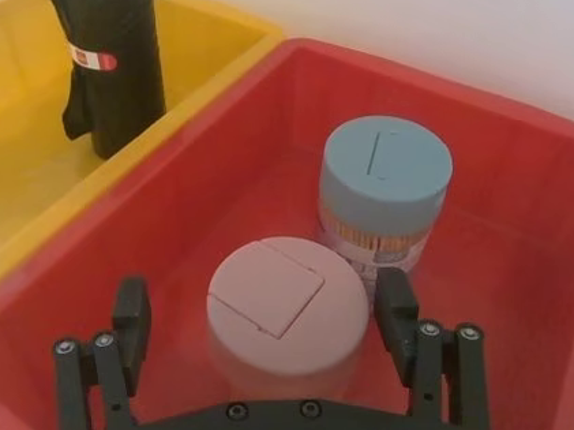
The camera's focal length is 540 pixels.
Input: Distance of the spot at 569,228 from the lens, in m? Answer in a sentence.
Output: Looking through the camera, the spot at 569,228 is about 0.26 m away.
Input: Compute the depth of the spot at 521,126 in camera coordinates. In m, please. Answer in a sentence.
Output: Seen from the camera, the spot at 521,126 lies at a depth of 0.25 m.
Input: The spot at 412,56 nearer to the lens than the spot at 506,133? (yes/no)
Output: no
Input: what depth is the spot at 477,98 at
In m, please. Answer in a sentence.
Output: The distance between the camera and the spot at 477,98 comes out to 0.26 m.
